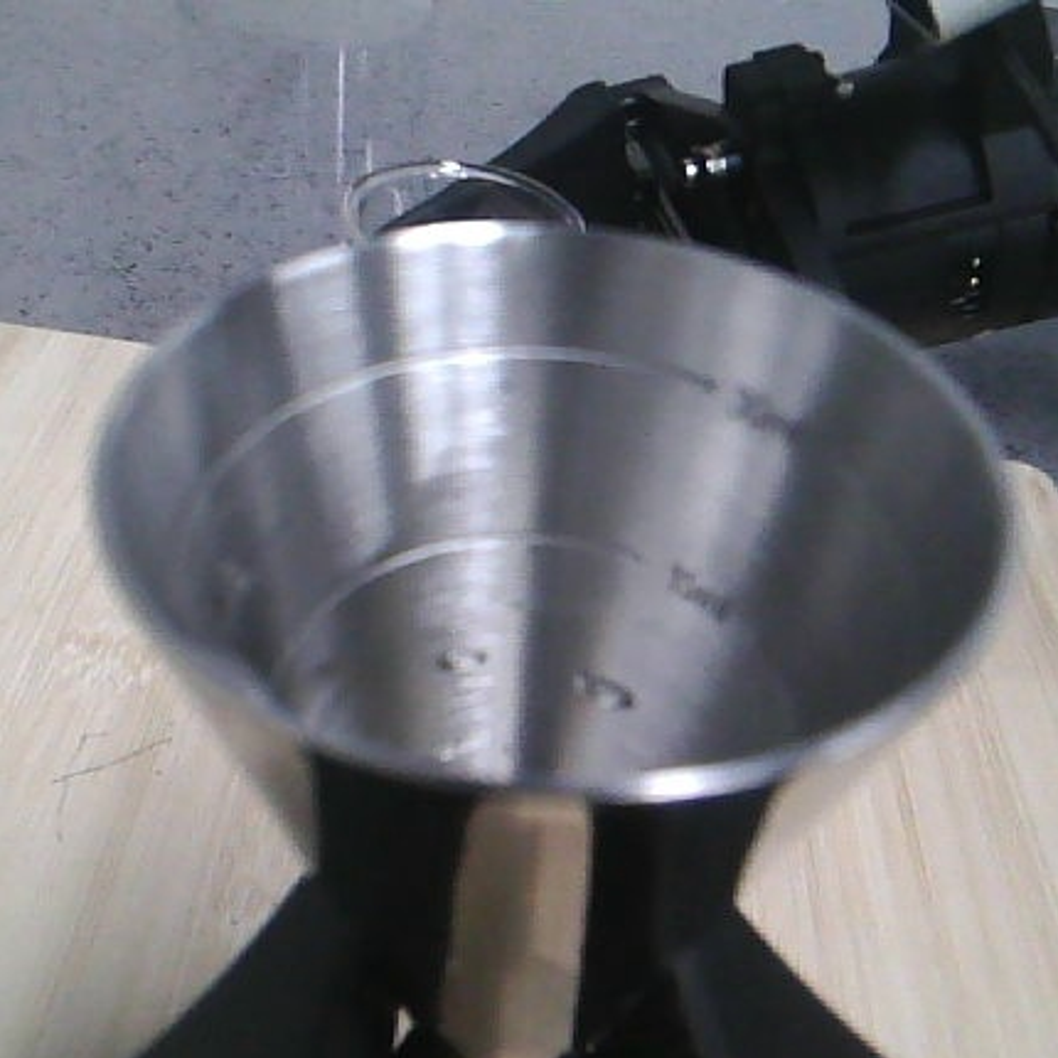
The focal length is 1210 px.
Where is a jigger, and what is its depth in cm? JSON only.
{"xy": [547, 547], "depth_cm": 10.2}
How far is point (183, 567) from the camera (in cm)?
7.7
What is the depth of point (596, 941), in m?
0.07
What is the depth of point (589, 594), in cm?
10.4
